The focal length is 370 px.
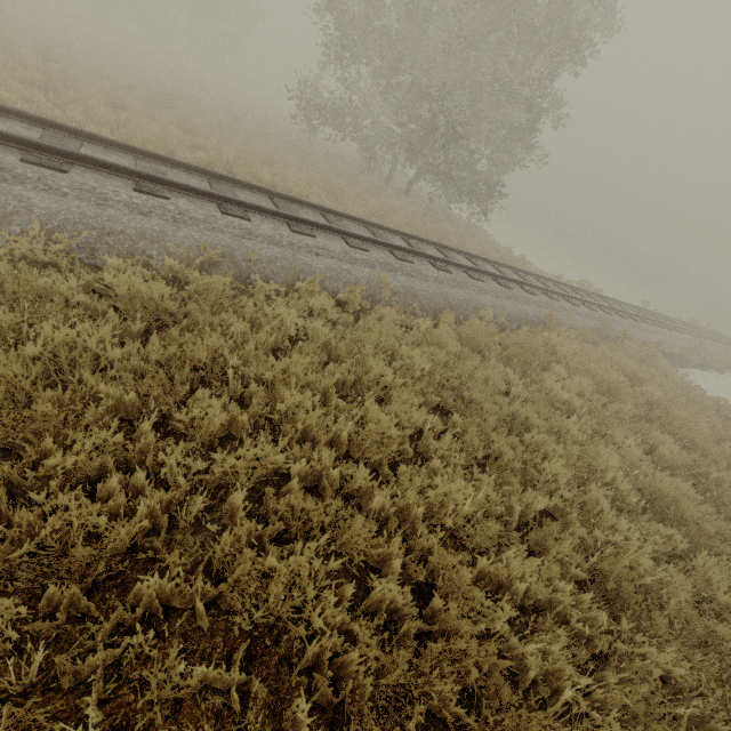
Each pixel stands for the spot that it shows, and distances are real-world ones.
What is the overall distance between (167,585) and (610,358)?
41.0 feet

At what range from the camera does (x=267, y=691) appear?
2.38m

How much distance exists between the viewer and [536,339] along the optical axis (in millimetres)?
8742

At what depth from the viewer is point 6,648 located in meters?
2.09

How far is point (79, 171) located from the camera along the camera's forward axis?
583cm

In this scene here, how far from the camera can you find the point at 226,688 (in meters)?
2.31

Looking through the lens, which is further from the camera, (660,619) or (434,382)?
(434,382)

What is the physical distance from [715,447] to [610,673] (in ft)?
23.5

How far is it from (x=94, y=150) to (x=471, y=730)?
9841 mm

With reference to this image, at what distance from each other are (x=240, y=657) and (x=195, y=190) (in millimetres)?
7234

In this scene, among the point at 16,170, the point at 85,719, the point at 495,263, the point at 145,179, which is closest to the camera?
the point at 85,719

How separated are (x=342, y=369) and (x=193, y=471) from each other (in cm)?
236

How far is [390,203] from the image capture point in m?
18.0

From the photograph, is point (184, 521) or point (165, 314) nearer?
point (184, 521)

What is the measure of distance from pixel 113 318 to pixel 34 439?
6.03 feet

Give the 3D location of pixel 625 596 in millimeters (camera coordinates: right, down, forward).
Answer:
(2622, 2333, 3688)

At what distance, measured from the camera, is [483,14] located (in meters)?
14.9

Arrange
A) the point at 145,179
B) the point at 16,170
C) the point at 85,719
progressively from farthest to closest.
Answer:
the point at 145,179 > the point at 16,170 > the point at 85,719

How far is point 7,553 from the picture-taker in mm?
2311

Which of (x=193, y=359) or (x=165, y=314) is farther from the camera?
(x=165, y=314)

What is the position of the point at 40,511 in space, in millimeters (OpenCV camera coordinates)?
(-2132, 956, 2398)

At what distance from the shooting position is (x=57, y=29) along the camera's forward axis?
17.7 meters

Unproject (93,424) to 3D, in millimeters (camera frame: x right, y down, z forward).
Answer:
(-2261, 488, 3033)
